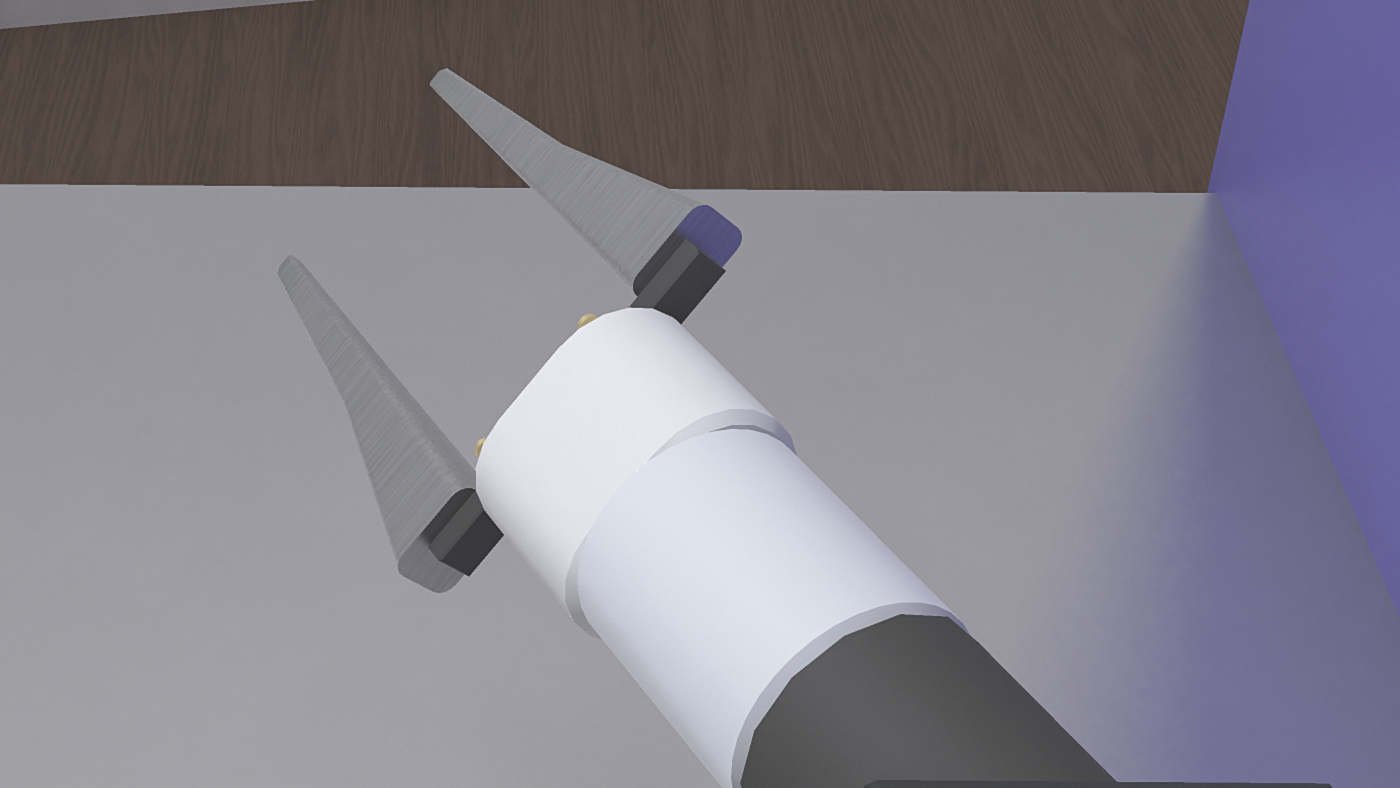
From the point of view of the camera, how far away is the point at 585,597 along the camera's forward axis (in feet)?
1.561

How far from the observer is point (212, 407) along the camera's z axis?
0.927 meters

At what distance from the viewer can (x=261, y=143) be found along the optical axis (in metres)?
2.653

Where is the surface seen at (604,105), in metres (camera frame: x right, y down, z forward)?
(-0.108, -0.326, 2.755)

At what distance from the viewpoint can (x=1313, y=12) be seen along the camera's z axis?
3.153 feet

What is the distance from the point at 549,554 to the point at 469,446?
434 mm

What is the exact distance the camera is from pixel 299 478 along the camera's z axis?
0.898 meters

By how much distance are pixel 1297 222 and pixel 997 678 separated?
23.57 inches

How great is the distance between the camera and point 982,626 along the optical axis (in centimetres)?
85.6

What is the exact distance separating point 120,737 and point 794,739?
42.6cm

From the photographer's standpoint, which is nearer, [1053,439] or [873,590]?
[873,590]

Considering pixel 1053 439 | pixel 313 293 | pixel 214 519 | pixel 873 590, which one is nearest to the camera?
pixel 873 590

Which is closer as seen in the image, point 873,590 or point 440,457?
point 873,590

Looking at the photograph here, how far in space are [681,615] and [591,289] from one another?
56.2 cm

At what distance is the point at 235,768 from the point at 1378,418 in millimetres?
427

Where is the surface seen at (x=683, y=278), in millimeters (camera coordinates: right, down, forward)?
(-4, -24, 517)

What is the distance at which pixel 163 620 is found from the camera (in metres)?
0.835

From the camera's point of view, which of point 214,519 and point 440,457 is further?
point 214,519

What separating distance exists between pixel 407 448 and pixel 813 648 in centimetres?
14.5

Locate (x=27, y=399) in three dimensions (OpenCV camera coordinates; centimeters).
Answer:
(-25.5, 0.2, 92.5)

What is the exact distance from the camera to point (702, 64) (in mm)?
2839

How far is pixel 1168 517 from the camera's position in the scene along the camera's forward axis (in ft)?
2.981

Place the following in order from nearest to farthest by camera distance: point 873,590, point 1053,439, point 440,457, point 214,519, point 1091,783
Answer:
point 1091,783 → point 873,590 → point 440,457 → point 214,519 → point 1053,439
